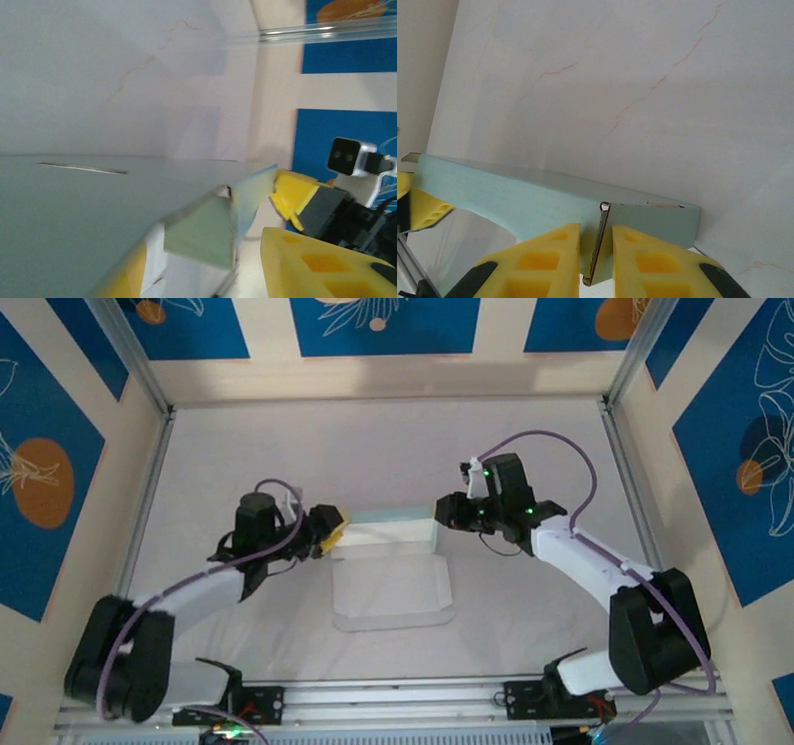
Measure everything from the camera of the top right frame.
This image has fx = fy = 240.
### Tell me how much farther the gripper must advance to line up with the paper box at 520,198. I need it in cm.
Something like 2.9 cm.

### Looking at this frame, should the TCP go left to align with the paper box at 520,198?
yep

